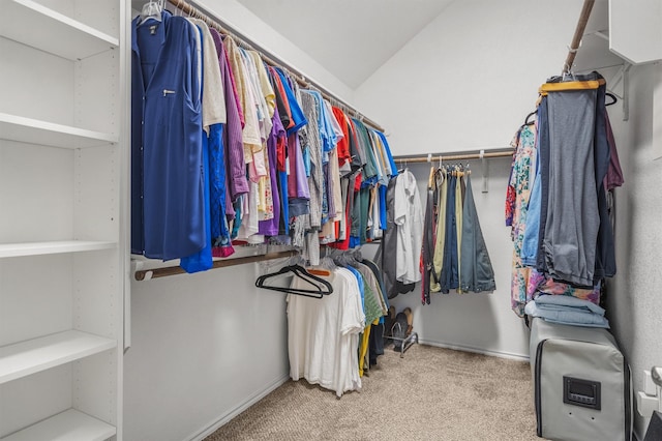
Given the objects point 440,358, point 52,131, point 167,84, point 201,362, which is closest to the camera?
point 52,131

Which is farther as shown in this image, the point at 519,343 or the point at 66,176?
the point at 519,343

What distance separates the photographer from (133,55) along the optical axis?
1.27 m

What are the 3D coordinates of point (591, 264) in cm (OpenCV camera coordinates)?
(106, 18, 150)

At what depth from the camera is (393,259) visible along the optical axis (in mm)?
2967

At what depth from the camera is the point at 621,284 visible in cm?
216

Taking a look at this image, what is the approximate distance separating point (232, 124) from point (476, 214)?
2234 mm

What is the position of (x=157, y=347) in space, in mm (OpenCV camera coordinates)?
(-776, 567, 1658)

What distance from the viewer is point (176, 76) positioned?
1.20 m

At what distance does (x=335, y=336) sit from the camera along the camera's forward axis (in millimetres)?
2359

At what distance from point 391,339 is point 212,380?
1818mm

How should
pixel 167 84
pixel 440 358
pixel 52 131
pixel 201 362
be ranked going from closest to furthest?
pixel 52 131, pixel 167 84, pixel 201 362, pixel 440 358

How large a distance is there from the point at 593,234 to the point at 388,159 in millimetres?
1582

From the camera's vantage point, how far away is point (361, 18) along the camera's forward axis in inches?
111

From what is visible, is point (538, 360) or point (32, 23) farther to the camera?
point (538, 360)

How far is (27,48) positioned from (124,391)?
129cm

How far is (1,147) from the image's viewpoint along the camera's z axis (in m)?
1.09

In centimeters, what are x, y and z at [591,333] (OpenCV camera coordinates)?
(141, 61, 200)

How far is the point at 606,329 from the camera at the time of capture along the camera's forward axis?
7.21 feet

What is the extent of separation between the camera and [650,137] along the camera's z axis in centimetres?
173

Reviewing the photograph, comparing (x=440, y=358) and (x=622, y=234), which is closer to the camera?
(x=622, y=234)

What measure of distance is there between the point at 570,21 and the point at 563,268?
2.37 meters

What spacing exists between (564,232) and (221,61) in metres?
1.52
